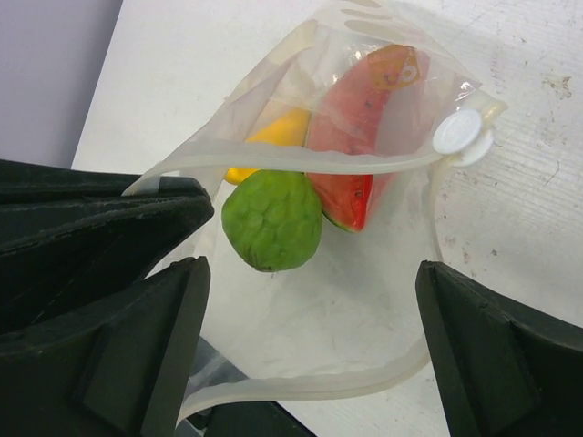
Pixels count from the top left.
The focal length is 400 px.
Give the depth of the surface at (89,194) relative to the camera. 12.8 cm
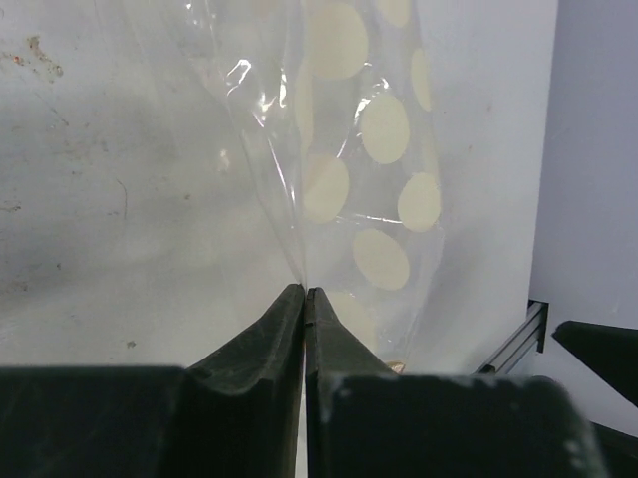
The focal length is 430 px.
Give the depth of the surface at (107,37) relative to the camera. 17.7 cm
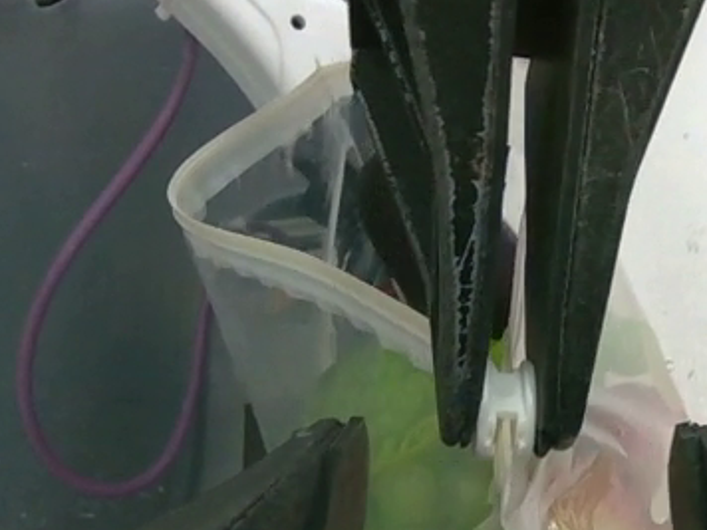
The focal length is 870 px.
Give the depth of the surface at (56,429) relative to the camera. 53.8 cm
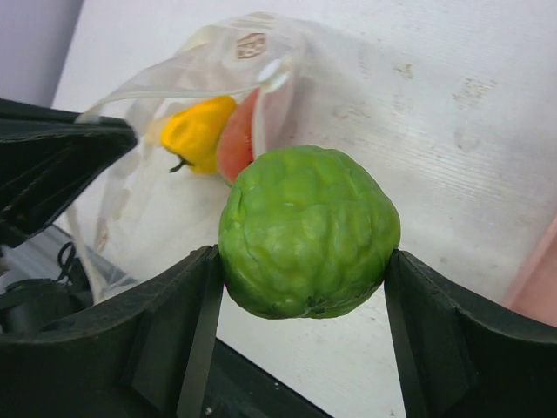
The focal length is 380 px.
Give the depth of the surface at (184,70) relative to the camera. 24.4 cm
